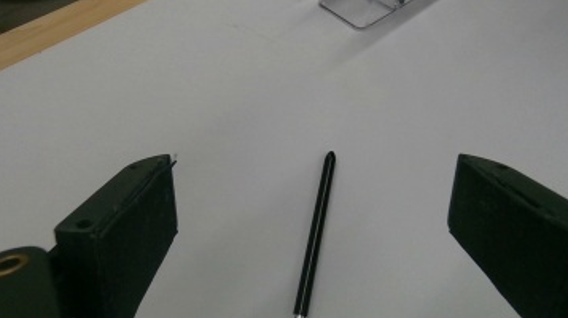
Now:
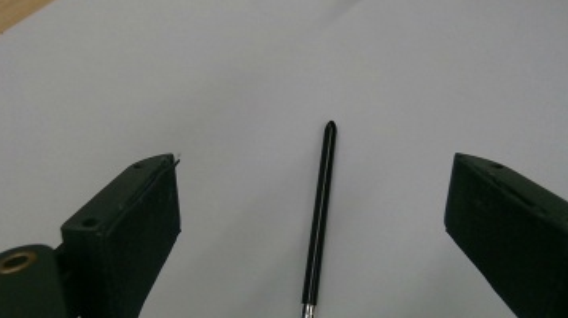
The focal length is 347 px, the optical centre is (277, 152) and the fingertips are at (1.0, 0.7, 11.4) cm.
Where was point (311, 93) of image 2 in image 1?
[313, 125]
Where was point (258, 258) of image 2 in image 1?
[255, 269]
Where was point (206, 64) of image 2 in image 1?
[218, 94]
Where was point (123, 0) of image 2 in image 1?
[150, 33]
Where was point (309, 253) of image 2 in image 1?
[304, 266]
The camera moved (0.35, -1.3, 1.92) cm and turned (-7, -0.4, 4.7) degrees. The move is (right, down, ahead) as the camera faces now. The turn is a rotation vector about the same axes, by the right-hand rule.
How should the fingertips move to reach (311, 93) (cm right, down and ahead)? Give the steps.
Same point in image 1: (313, 125)
Lens distortion: small
With the camera's turn undone = (313, 125) rotated by (7, 0.4, -4.7) degrees = (312, 79)
Parallax in y = 79 - 93 = -14 px
Pixels from centre = 79 - 152 = -73 px
Depth = (focal length * move down - pixels from centre * move ahead) / parallax = (347 * (-1.3) - (-73) * 1.92) / (-14) = (-451.1 - (-140.16)) / (-14) = -310.94 / (-14) = 22.2 cm
Right of the camera = (x - centre x) * depth / focal length = (311 - 277) * 22.2 / 347 = 2.2 cm
Down from the camera = (y - centre y) * depth / focal length = (93 - 152) * 22.2 / 347 = -3.8 cm
Offset = (right, down, depth) - fingertips = (2.2, -3.8, 22.2) - (1.0, 0.7, 11.4) = (1.2, -4.5, 10.8) cm
Would the fingertips close on that exact spot? no
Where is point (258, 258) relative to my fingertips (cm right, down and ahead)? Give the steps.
Same point in image 1: (255, 269)
Lens distortion: small
With the camera's turn undone = (255, 269) rotated by (7, 0.4, -4.7) degrees = (266, 225)
Parallax in y = 225 - 258 = -33 px
Pixels from centre = 225 - 152 = 73 px
Depth = (focal length * move down - pixels from centre * move ahead) / parallax = (347 * (-1.3) - 73 * 1.92) / (-33) = (-451.1 - 140.16) / (-33) = -591.26 / (-33) = 17.9 cm
Right of the camera = (x - centre x) * depth / focal length = (258 - 277) * 17.9 / 347 = -1.0 cm
Down from the camera = (y - centre y) * depth / focal length = (258 - 152) * 17.9 / 347 = 5.5 cm
Offset = (right, down, depth) - fingertips = (-1.0, 5.5, 17.9) - (1.0, 0.7, 11.4) = (-2.0, 4.8, 6.5) cm
Would the fingertips close on that exact spot? no
